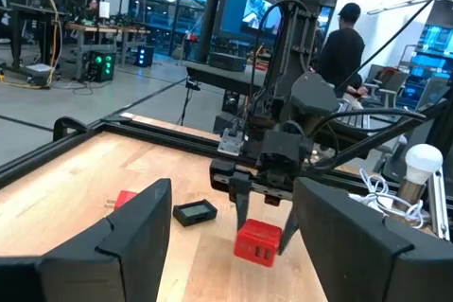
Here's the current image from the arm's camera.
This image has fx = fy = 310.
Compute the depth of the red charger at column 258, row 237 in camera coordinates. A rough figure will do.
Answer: Approximately 34 cm.
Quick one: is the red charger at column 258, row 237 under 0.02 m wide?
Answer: Nope
